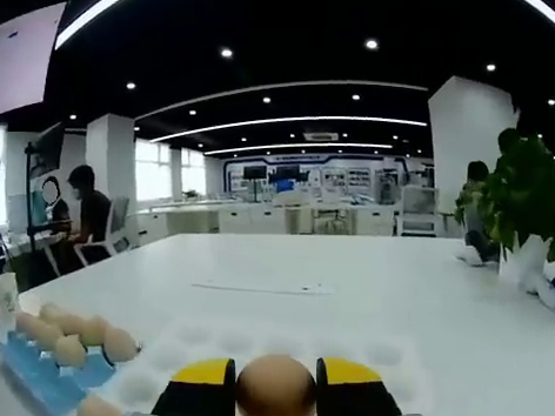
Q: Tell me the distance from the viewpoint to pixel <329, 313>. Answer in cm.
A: About 36.0 centimeters.
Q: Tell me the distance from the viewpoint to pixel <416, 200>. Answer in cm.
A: About 261.9 centimeters.
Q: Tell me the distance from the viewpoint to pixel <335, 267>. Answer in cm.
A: About 59.6 centimeters.
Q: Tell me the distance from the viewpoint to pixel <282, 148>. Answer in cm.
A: About 585.5 centimeters.
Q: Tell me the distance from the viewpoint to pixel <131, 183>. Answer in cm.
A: About 420.0 centimeters.
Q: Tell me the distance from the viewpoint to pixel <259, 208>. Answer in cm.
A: About 281.4 centimeters.
